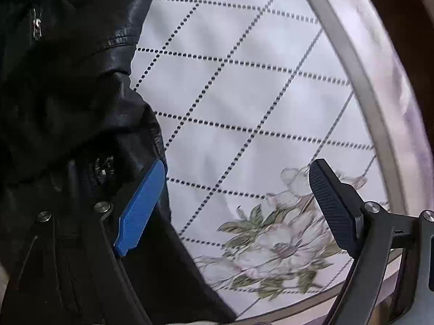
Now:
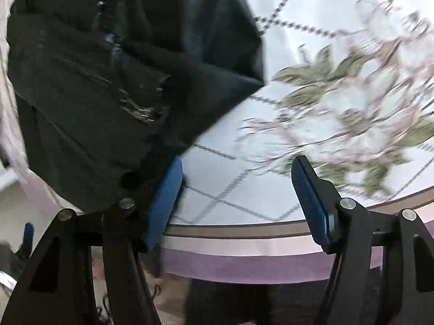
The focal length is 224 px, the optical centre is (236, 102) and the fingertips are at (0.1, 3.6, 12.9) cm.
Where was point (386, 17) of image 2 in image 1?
[304, 178]
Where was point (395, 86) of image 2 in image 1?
[313, 223]
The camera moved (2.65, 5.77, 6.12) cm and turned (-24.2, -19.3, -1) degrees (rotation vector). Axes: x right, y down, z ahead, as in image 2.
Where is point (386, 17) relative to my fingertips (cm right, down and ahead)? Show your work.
Same point in image 1: (304, 178)
Lens distortion: too large to triangulate
Depth by eye ≈ 13.7 cm
Right of the camera ≈ 11.7 cm
Down from the camera ≈ -6.7 cm
From the fingertips = (right, down, depth) - fingertips = (11.7, -6.7, 13.7) - (0.1, 3.6, 12.9) = (11.6, -10.3, 0.8) cm
Between the fingers? no
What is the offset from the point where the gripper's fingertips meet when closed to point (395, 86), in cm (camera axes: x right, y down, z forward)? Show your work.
Same point in image 1: (313, 223)
Lens distortion: too large to triangulate
Depth by eye ≈ 15.1 cm
Right of the camera ≈ 13.1 cm
Down from the camera ≈ -1.3 cm
From the fingertips = (right, down, depth) - fingertips = (13.1, -1.3, 15.1) - (0.1, 3.6, 12.9) = (13.0, -4.9, 2.2) cm
Between the fingers? no
